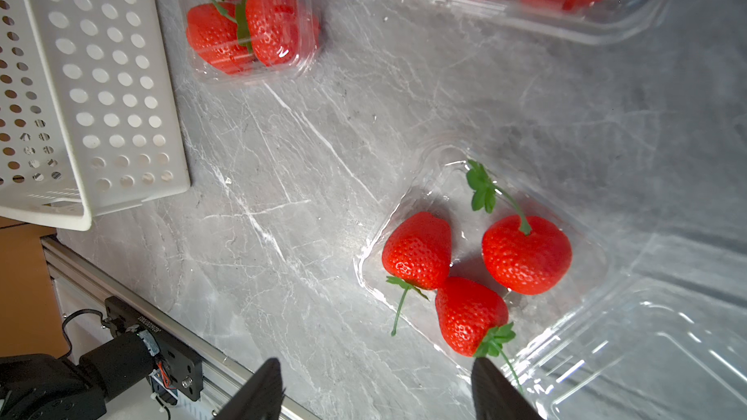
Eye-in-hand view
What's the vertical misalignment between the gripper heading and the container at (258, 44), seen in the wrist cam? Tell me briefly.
Looks like 3.9 inches up.

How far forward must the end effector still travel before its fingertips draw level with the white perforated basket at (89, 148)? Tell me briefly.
Around 5.3 inches to go.

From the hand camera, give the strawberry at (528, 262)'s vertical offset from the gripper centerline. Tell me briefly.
I'd say 0.5 inches up.

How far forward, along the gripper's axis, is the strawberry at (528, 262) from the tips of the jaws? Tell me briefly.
Approximately 1.8 inches.

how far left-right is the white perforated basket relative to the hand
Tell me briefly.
For the white perforated basket: 8.3 inches left.

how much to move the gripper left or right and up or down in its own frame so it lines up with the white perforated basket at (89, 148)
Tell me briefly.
The gripper should go 8.3 inches left and 1.6 inches up.

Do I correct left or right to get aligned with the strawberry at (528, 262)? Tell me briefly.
Right for the strawberry at (528, 262).

